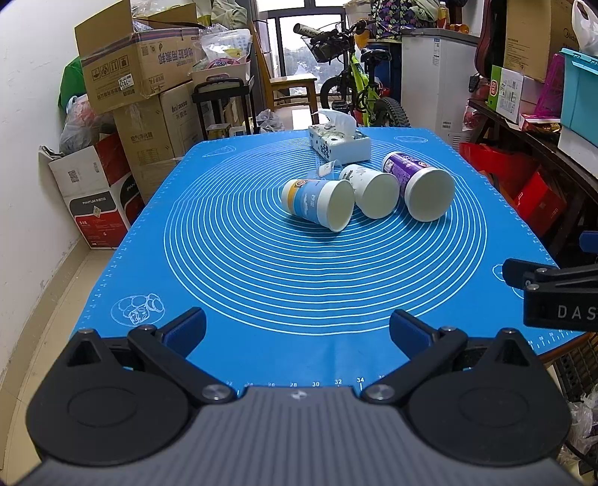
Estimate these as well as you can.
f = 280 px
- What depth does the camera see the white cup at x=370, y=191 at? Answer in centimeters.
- Approx. 35.9 cm
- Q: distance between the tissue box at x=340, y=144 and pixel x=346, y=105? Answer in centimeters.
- Approx. 88.7 cm
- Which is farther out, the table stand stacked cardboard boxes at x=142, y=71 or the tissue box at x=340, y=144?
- The table stand stacked cardboard boxes
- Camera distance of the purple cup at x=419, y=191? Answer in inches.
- Approx. 13.5 in
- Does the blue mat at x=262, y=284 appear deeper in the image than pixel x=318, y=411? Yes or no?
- Yes
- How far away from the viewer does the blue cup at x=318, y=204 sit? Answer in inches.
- Approx. 13.5 in
